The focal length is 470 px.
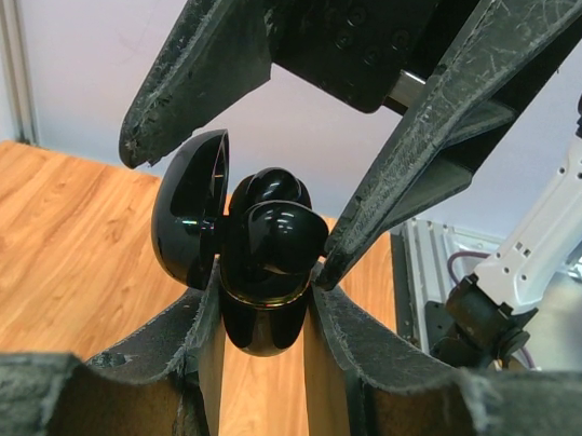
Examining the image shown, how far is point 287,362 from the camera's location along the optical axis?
57.7cm

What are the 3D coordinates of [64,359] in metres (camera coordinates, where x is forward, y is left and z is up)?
(0.034, 0.017, -0.011)

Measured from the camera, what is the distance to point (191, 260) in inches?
3.97

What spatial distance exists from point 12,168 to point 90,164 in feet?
0.40

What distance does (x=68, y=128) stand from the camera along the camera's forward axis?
2.772 ft

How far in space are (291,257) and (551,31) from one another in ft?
0.23

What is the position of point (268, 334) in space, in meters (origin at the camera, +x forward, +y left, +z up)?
(0.113, 0.006, -0.028)

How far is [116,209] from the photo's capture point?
727mm

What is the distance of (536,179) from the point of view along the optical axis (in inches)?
31.49

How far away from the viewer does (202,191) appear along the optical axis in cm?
11.1

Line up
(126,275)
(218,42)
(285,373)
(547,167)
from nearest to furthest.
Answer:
(218,42), (285,373), (126,275), (547,167)

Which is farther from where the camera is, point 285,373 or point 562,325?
point 562,325

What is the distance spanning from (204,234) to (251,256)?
12mm

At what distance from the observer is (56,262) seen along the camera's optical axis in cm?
61.9

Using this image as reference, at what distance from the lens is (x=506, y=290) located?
0.52 meters

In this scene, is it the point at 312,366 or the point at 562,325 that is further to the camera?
the point at 562,325
